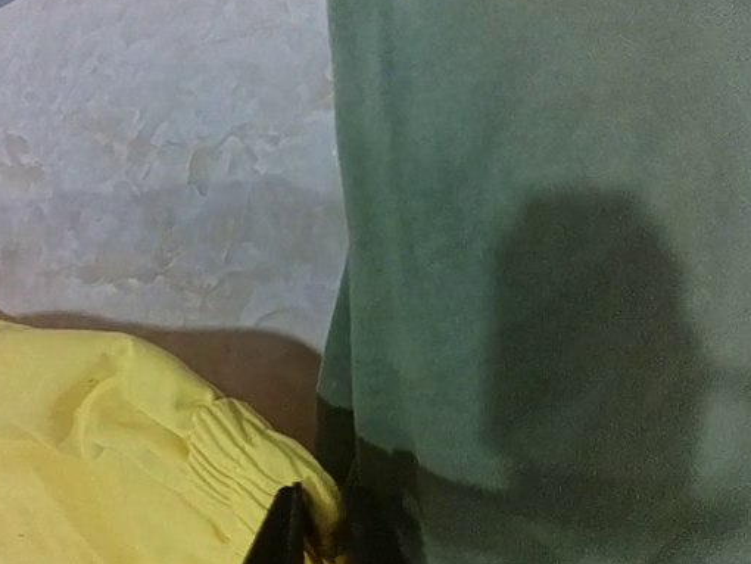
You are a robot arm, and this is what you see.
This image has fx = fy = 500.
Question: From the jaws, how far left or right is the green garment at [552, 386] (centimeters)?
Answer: 5.2 centimeters to the right

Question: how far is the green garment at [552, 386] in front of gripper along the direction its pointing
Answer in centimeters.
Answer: 1.7 centimeters

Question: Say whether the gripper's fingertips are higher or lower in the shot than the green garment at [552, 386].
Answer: lower

